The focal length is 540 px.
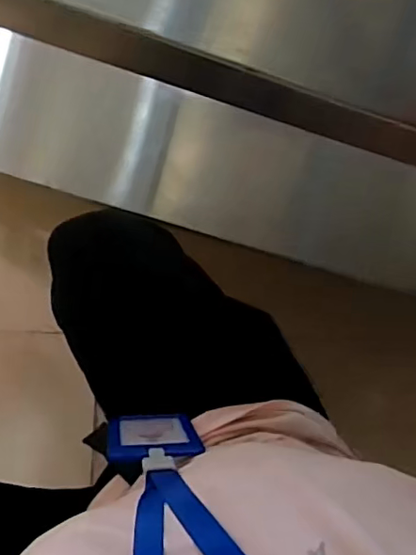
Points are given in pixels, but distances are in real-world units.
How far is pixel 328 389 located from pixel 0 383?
0.517 m

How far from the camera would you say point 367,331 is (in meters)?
0.803

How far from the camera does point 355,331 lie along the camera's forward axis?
82.4cm

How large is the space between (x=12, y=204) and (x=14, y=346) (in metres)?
0.207

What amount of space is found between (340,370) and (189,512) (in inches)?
24.74

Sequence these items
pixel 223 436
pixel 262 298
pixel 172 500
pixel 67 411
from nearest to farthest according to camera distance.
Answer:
pixel 172 500, pixel 223 436, pixel 67 411, pixel 262 298

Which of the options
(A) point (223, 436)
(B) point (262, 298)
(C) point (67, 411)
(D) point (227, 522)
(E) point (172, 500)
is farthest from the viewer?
(B) point (262, 298)

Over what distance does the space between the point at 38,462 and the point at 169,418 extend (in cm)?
41.7

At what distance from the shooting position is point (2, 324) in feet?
2.614

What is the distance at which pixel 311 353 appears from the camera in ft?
2.976

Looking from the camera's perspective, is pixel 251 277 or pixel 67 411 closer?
pixel 67 411

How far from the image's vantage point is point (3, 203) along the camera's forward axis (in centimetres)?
78.6

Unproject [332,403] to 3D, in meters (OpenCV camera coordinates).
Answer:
(0.210, 0.211, 0.891)

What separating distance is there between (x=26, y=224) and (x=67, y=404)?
0.270 m

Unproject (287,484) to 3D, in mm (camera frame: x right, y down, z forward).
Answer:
(39, 102, 261)

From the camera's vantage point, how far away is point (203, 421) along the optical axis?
0.459 meters

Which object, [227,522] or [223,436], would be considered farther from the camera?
[223,436]

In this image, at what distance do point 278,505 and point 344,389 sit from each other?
2.133ft

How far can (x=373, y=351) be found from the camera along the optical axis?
0.801 metres

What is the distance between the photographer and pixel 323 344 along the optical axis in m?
0.884

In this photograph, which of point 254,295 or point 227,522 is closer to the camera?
point 227,522

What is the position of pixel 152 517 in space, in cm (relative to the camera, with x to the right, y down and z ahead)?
(-3.0, 12.8, 28.7)

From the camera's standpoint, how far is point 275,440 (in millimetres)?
454
